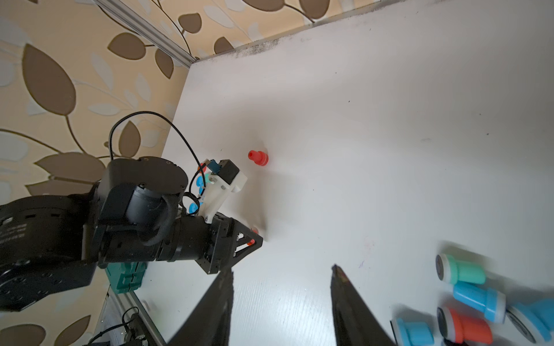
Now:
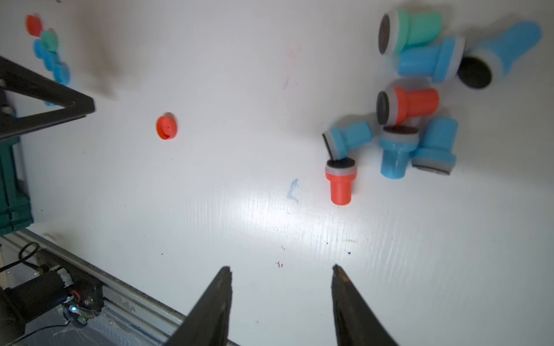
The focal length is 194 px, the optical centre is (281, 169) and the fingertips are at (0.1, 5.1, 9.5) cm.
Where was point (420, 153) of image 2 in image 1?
out of view
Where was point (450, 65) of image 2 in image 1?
[497, 312]
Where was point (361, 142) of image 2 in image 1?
[423, 342]
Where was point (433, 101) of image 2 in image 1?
[486, 334]
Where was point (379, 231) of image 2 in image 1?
out of view
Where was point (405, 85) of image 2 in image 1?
[460, 310]
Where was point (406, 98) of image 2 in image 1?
[460, 324]
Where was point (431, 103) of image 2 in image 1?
[485, 336]
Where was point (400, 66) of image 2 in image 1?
[454, 293]
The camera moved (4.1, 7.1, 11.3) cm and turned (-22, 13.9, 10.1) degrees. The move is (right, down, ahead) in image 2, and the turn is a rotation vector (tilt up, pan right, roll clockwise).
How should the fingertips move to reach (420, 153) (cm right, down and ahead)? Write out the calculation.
Same point in image 1: out of view, so can't triangulate
Depth ≈ 13.8 cm
Right of the camera = (x − centre x) × depth ÷ focal length = (420 − 281) × 13.8 ÷ 194 = 9.9 cm
Down from the camera = (y − centre y) × depth ÷ focal length = (153 − 169) × 13.8 ÷ 194 = -1.1 cm
From the fingertips = (right, down, depth) − fingertips = (9.9, -1.1, 13.8) − (0.1, 5.1, 9.5) = (9.8, -6.2, 4.3) cm
If I closed now, would that point be between the fingertips? no
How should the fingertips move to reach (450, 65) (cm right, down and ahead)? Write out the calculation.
Same point in image 1: (497, 312)
Lens distortion: small, but non-square pixels can throw off triangulation
Depth ≈ 12.3 cm
Right of the camera ≈ 10.7 cm
Down from the camera ≈ -6.2 cm
From the fingertips = (right, down, depth) − fingertips = (10.7, -6.2, 12.3) − (0.1, 5.1, 9.5) = (10.6, -11.3, 2.8) cm
If I closed now, would that point be between the fingertips? no
